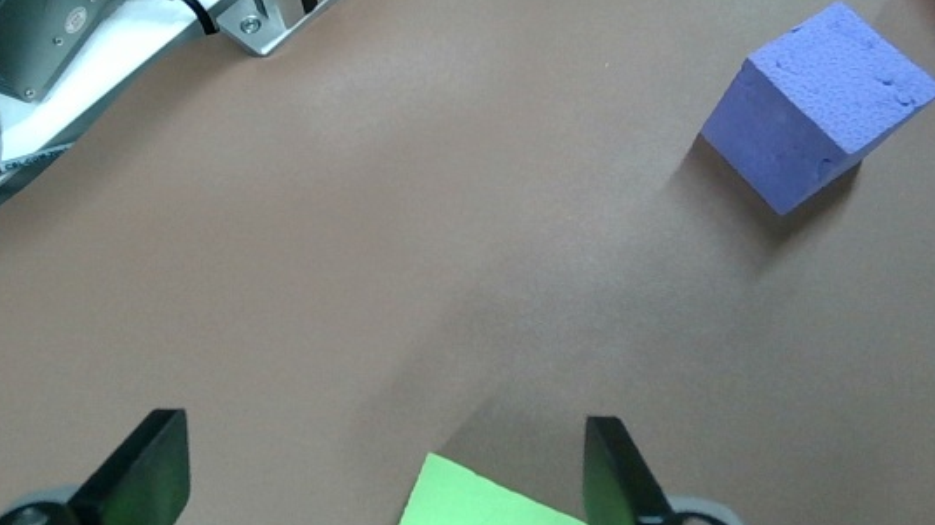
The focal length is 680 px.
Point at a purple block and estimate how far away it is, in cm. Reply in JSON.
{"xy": [813, 100], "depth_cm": 28.8}
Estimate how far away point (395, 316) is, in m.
0.316
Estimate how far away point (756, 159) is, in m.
0.326
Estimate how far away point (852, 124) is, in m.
0.282
